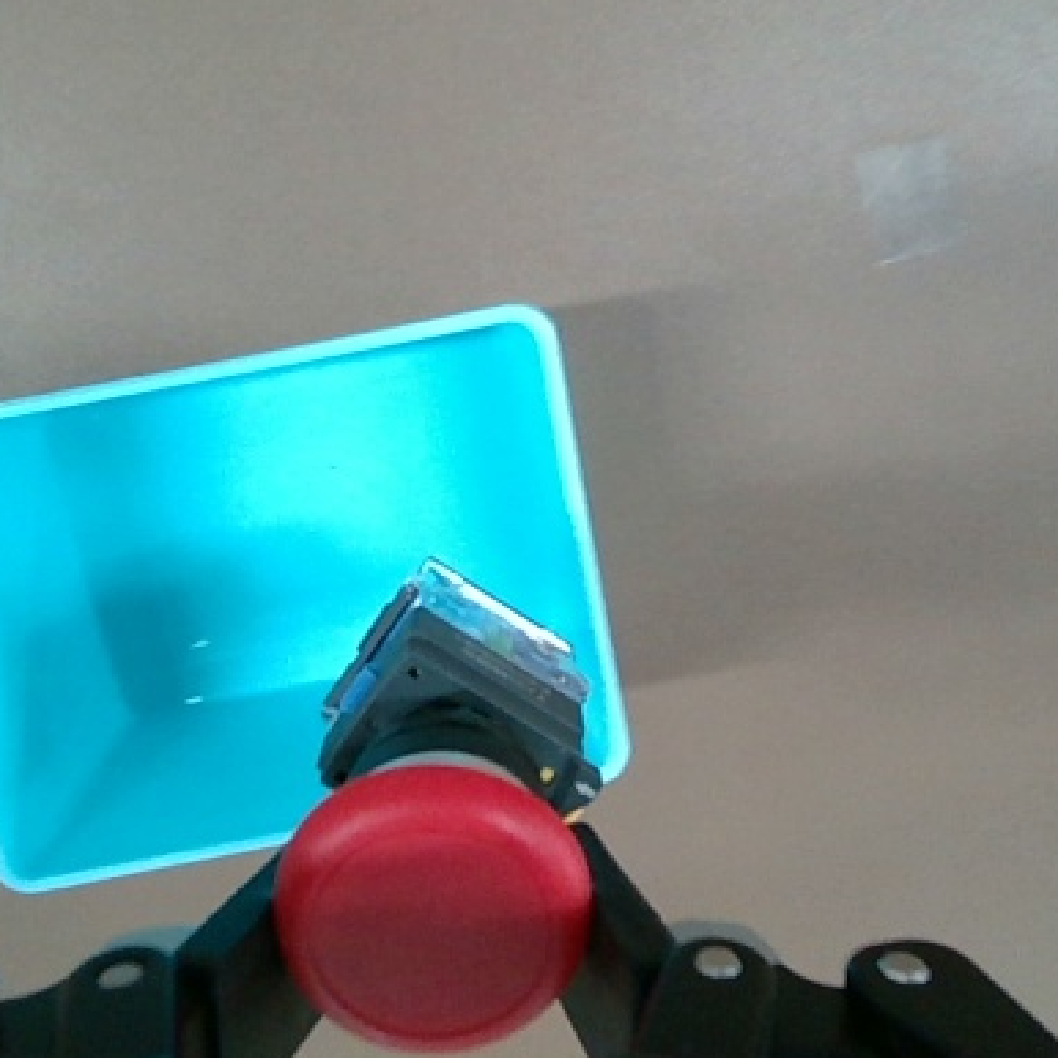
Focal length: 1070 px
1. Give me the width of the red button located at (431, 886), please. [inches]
1.4
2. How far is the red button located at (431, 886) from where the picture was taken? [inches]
4.7
